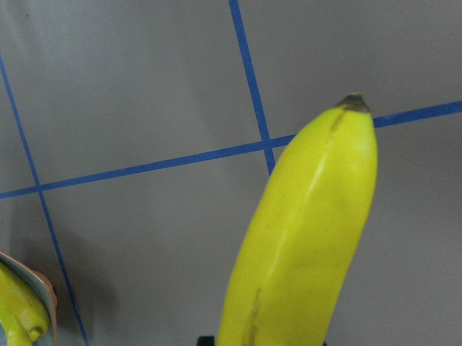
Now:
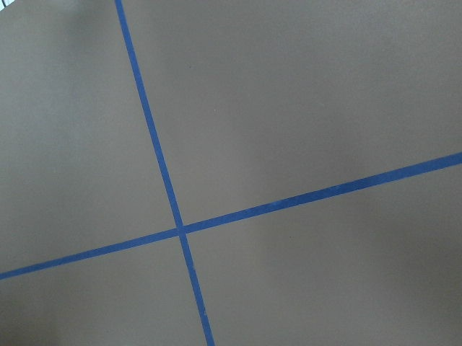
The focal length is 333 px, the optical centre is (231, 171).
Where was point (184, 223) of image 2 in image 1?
[271, 137]
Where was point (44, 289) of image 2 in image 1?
[107, 199]
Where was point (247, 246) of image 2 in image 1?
hidden
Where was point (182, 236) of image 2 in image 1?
[268, 151]
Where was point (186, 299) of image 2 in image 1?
hidden
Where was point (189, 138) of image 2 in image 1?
[286, 36]
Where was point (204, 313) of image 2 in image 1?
hidden
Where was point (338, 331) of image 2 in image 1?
[441, 257]
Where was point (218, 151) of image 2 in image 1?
[322, 52]
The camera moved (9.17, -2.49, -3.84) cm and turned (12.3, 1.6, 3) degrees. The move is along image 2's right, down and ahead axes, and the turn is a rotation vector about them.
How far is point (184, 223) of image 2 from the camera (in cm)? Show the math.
In image 1: (271, 137)
Lens distortion: small
Without the rotation = (271, 137) rotated by (-12.3, -1.6, -3) degrees = (262, 207)
Disparity in x = 262 - 184 = 78 px
Pixels from centre = 262 - 231 = 31 px
Depth = (focal length * move right - pixels from centre * move ahead) / disparity = (333 * 9.17 - 31 * (-3.84)) / 78 = (3053.61 - (-119.04)) / 78 = 3172.65 / 78 = 40.7 cm
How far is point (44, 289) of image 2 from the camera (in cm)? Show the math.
In image 1: (107, 199)
Lens distortion: small
Without the rotation = (107, 199) rotated by (-12.3, -1.6, -3) degrees = (94, 281)
Disparity in x = 94 - 44 = 50 px
Pixels from centre = 94 - 231 = -137 px
Depth = (focal length * move right - pixels from centre * move ahead) / disparity = (333 * 9.17 - (-137) * (-3.84)) / 50 = (3053.61 - 526.08) / 50 = 2527.53 / 50 = 50.6 cm
